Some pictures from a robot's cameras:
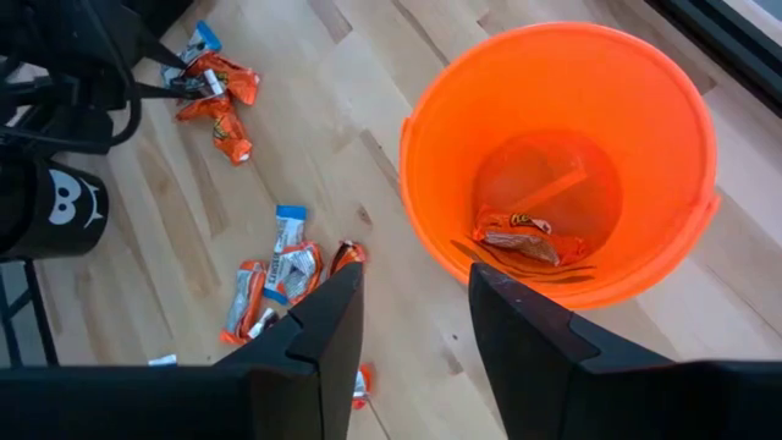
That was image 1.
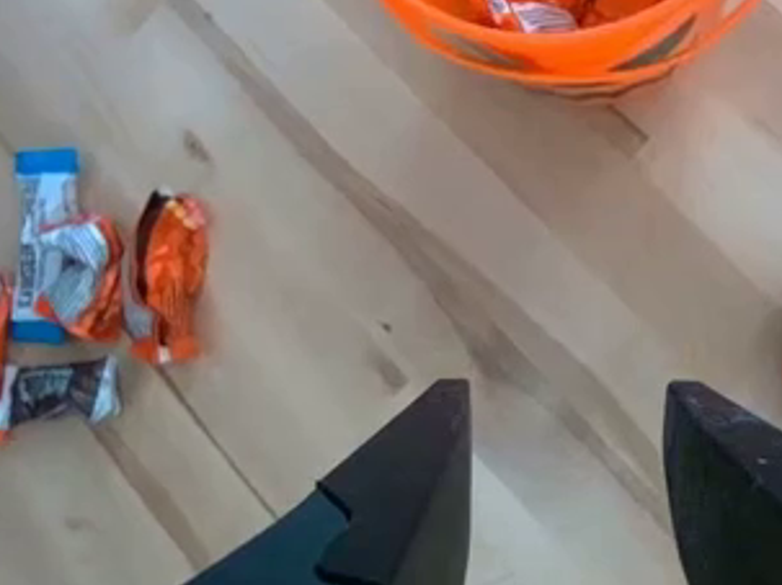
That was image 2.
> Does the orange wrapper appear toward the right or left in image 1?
Left
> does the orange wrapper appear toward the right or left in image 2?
Left
